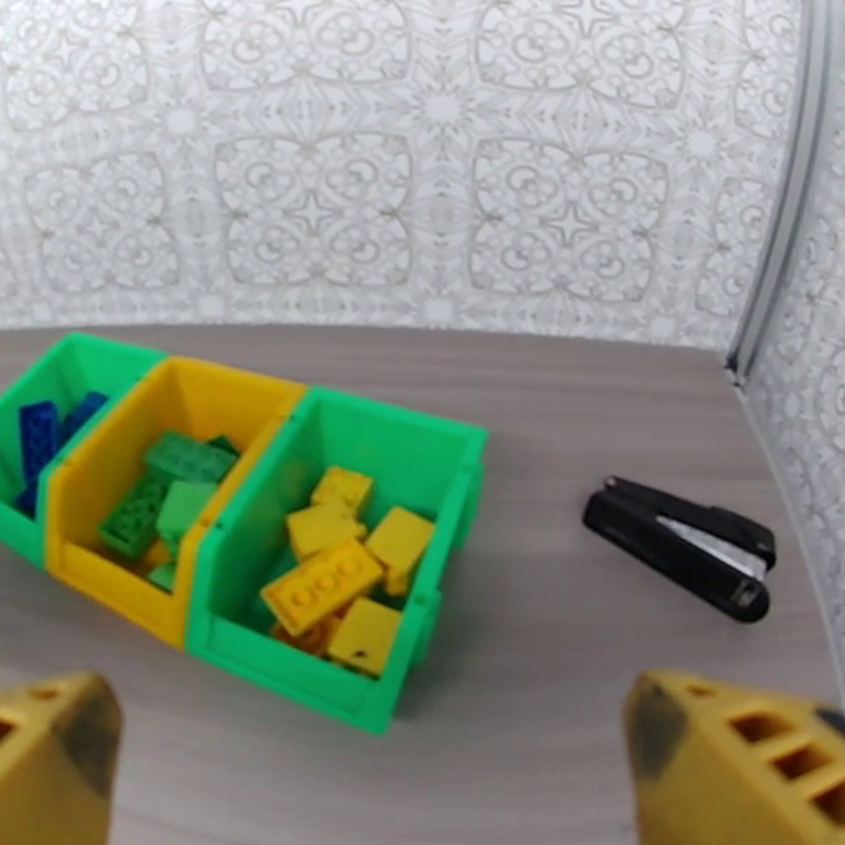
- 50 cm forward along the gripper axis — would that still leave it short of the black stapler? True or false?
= false
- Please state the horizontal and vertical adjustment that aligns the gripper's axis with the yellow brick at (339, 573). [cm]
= 2.3 to the left; 13.7 down
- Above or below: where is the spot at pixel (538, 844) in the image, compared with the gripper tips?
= below
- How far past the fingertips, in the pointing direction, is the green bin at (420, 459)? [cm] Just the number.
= 26.3
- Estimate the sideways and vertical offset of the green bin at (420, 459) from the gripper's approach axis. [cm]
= 2.5 to the right; 10.3 down
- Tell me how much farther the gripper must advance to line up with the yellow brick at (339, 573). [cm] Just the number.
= 19.3
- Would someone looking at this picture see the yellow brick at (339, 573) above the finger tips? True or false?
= true
